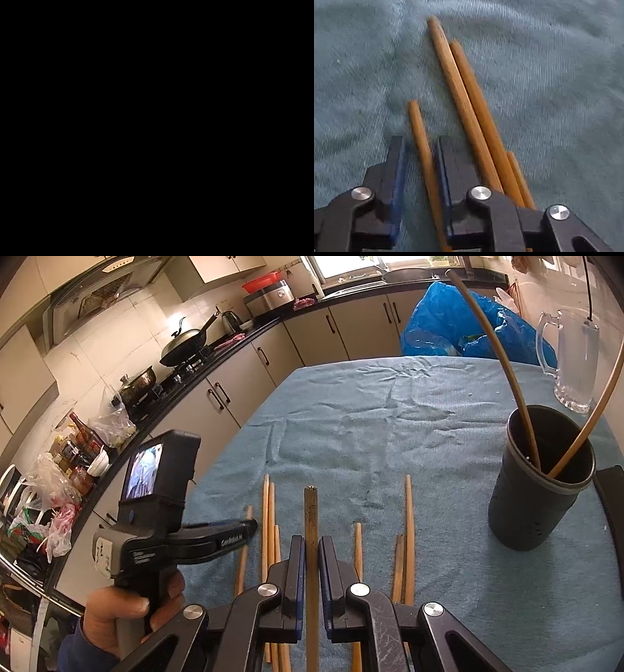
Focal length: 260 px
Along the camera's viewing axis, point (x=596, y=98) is 15.6 cm out.
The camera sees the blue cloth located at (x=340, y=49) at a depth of 13.3 cm.
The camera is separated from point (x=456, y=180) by 9.2 cm.
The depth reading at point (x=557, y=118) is 14.8 cm.
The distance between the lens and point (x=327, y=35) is 13.3 cm.
